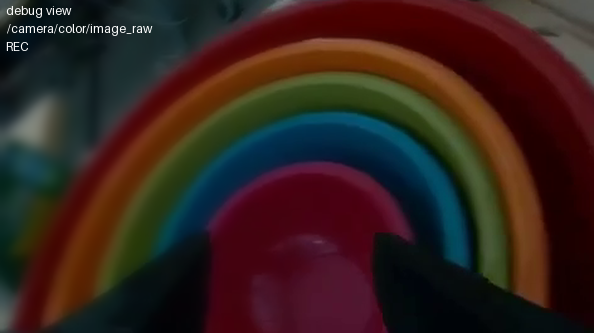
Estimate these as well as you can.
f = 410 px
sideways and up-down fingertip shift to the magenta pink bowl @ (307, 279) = right 0.9 cm / down 5.2 cm
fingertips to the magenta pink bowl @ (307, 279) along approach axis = 6.5 cm
